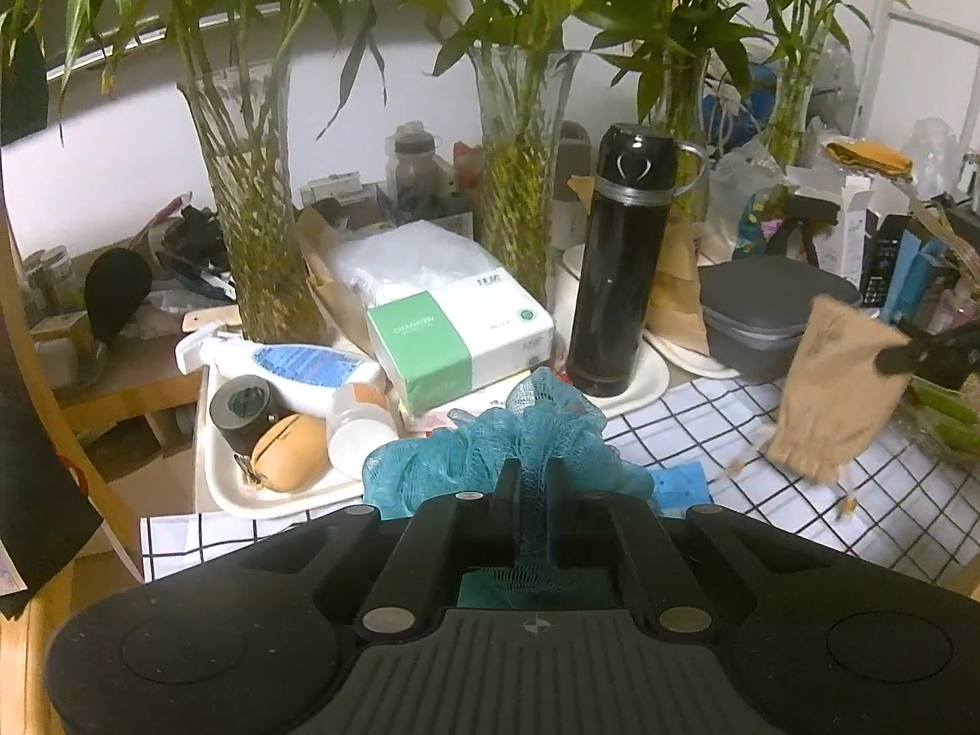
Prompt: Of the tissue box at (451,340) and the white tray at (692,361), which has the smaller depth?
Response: The tissue box

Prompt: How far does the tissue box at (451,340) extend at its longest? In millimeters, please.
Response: Approx. 135 millimeters

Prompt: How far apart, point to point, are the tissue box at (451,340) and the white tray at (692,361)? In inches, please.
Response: Approx. 10.2 inches

